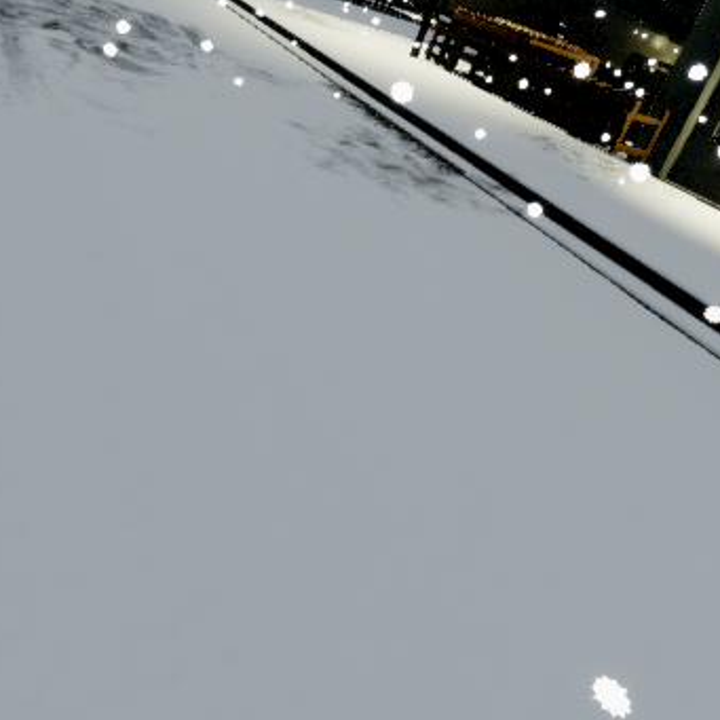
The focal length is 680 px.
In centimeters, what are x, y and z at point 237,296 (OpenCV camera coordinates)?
(-82, -45, 446)

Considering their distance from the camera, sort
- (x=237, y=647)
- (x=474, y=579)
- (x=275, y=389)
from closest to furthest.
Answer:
1. (x=237, y=647)
2. (x=474, y=579)
3. (x=275, y=389)

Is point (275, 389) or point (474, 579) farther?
point (275, 389)

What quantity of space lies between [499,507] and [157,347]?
2.00 metres

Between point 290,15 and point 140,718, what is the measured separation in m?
18.4

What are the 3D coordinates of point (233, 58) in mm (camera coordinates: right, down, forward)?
(-2244, -5361, 11178)

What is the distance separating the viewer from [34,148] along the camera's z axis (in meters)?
5.37

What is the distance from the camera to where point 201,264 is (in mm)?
4657

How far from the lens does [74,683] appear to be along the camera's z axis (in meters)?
2.25

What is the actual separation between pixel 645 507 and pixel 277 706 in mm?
2521

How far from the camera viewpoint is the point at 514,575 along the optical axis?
3268mm

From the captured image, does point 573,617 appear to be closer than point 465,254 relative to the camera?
Yes

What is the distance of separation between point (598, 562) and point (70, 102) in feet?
20.7

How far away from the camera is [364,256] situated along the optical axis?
18.8 feet

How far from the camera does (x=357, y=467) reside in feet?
11.5

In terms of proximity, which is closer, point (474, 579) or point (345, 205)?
point (474, 579)

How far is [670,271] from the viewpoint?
740 cm

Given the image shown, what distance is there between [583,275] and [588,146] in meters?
7.79

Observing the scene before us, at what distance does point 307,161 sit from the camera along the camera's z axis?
24.6ft

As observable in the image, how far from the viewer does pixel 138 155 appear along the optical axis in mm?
5982

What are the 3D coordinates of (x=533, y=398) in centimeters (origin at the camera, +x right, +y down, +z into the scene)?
(116, 21, 468)

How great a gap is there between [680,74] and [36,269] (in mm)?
13789

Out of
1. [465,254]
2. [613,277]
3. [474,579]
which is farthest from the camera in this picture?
[613,277]
